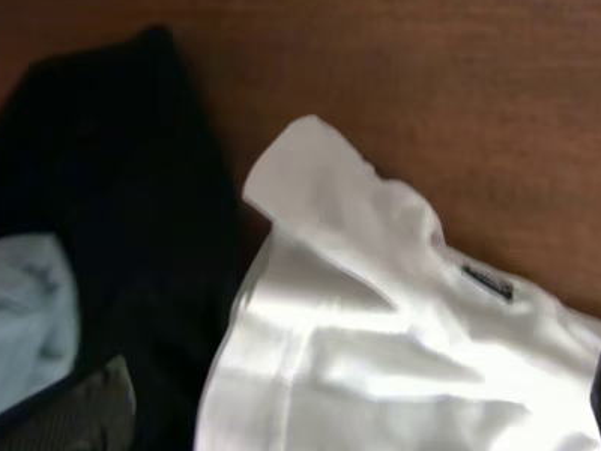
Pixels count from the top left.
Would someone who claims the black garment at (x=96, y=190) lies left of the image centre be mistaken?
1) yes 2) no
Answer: 2)
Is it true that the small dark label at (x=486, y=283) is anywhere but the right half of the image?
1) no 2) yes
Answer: 1)
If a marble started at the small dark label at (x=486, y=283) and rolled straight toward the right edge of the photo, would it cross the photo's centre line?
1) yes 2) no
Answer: 2)
